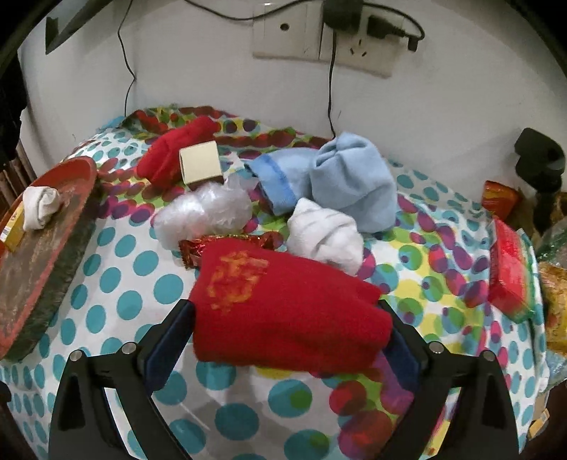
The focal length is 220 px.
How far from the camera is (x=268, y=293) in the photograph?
8.8cm

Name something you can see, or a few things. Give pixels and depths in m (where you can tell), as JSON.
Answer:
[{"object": "wall plug", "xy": [319, 32]}, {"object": "dotted cloth", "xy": [141, 268], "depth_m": 0.147}, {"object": "soft red folded cloth", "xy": [283, 304], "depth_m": 0.085}]

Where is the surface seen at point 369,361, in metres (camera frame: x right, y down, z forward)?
(0.044, 0.061, 0.092)

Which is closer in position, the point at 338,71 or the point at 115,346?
the point at 115,346

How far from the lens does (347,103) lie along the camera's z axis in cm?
21.9

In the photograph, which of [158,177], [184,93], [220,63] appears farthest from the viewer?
[184,93]

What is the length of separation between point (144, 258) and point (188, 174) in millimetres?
78

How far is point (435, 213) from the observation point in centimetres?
20.3

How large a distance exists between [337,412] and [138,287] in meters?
0.161

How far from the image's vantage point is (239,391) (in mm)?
102

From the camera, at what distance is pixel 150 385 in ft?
0.176

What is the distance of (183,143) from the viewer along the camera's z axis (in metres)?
0.183

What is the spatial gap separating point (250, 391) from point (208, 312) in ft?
0.188

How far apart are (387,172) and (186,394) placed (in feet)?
0.652

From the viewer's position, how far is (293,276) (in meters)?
0.092

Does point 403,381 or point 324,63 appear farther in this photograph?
point 324,63

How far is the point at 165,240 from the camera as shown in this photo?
5.35 inches

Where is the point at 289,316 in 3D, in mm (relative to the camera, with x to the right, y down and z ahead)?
(3, 30, 83)
